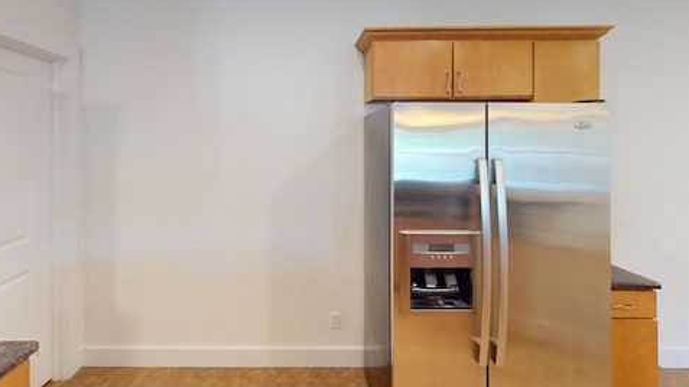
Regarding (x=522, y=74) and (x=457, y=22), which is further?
(x=457, y=22)

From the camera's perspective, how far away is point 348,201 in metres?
3.36

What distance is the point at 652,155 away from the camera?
349cm

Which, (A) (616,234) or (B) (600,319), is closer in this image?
(B) (600,319)

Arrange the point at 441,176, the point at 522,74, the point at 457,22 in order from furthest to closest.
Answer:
1. the point at 457,22
2. the point at 522,74
3. the point at 441,176

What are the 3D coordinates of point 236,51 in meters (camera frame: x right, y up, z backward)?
(-0.73, 0.95, -3.26)

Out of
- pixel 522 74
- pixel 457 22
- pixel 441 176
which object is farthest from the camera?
pixel 457 22

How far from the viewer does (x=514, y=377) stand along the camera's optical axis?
95.2 inches

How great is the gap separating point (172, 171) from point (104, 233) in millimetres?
620

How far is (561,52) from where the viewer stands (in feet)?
9.34

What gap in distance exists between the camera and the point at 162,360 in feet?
10.7

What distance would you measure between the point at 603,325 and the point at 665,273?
56.9 inches

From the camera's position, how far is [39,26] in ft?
8.70

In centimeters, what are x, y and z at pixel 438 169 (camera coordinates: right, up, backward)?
(43, 11, -235)

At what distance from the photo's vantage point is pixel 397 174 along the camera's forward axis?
235 centimetres

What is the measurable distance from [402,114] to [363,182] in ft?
3.51

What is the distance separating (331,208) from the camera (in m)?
3.35

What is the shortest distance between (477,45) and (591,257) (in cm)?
125

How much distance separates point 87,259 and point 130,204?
18.6 inches

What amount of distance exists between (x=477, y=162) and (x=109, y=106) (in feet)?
7.80

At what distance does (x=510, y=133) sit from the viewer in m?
2.36

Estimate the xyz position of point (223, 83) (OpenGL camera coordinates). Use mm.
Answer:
(-818, 743, -3263)

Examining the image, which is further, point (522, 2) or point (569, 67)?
point (522, 2)
